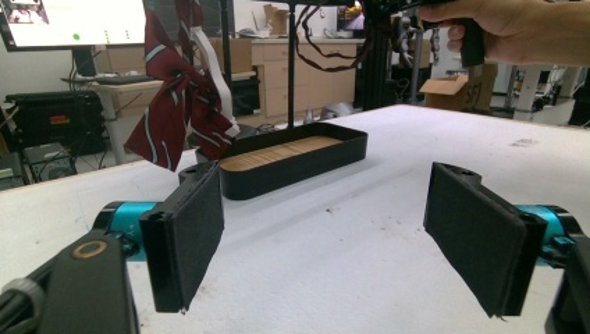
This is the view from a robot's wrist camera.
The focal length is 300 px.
In terms of distance to the camera, which is greater: the surface at x=52, y=160 or the surface at x=486, y=20?
surface at x=52, y=160

The surface at x=555, y=184: more than 70 centimeters from the lens or not?
No

Which is more close to camera, the surface at x=532, y=231 or the surface at x=493, y=181?
surface at x=532, y=231

which of the surface at x=537, y=297 and the surface at x=486, y=284 does the camera see from farther away
surface at x=537, y=297

How far from the surface at x=52, y=160 is the surface at x=486, y=284? Report lengths in centimetres.
171.7

